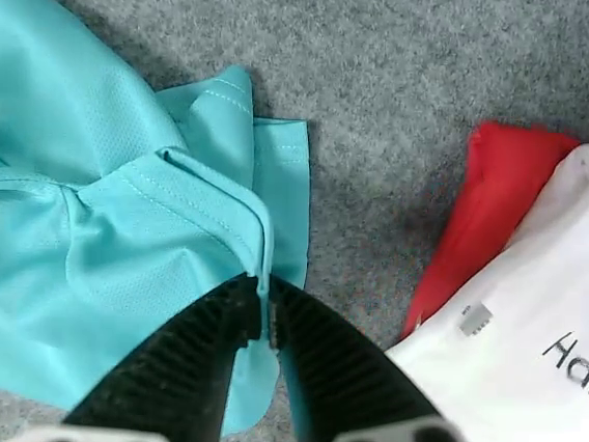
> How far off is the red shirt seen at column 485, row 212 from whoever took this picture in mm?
208 millimeters
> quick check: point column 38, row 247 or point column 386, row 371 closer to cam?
Point column 386, row 371
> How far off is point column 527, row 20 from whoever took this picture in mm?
216 millimeters
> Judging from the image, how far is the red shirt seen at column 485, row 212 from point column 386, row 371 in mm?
134 millimeters
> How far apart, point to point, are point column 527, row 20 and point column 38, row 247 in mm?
230 millimeters
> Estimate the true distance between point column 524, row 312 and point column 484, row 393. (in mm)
39 millimeters
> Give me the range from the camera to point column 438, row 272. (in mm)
217 millimeters
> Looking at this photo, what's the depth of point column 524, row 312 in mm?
195 millimeters
